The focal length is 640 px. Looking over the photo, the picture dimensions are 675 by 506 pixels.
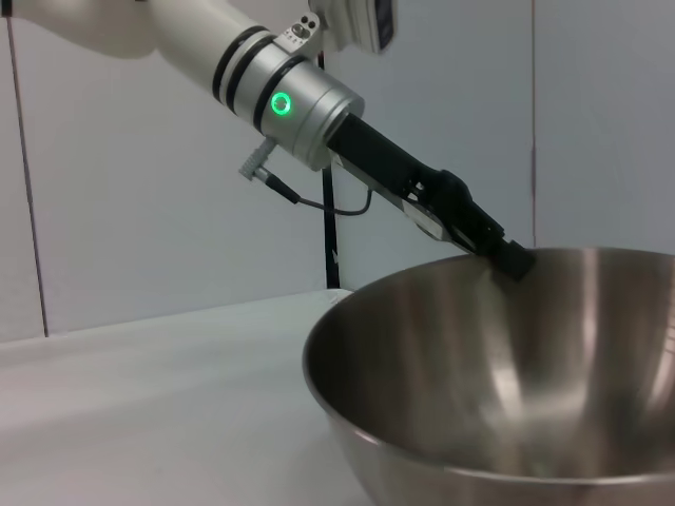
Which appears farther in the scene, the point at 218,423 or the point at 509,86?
the point at 509,86

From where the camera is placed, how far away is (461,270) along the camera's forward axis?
0.40m

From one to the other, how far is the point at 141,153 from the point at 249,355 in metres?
0.32

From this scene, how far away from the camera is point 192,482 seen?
1.355 feet

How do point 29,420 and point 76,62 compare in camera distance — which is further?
point 76,62

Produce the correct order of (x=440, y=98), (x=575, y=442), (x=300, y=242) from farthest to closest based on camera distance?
(x=300, y=242), (x=440, y=98), (x=575, y=442)

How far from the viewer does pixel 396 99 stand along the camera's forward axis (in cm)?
81.5

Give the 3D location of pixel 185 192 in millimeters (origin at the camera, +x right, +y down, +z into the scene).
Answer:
(-213, -83, 854)

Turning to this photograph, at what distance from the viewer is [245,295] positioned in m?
0.93

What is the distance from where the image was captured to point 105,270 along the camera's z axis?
0.82 m

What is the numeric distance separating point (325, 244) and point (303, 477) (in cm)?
58.7

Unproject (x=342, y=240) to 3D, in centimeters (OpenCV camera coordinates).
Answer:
(-0.4, -2.1, 96.8)

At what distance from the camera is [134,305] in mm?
846

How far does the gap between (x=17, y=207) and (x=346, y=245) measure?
439mm

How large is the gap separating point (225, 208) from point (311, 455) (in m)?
0.51

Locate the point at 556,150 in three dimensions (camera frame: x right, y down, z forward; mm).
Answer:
(204, -101, 619)

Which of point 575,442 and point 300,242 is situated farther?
point 300,242

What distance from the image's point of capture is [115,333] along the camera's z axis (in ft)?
2.61

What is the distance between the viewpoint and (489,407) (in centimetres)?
38.6

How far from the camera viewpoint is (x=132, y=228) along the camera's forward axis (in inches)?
32.54

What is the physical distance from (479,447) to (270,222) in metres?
0.60

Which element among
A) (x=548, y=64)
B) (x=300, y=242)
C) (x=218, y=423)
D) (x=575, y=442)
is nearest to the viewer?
(x=575, y=442)

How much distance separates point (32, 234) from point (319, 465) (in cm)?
52.0
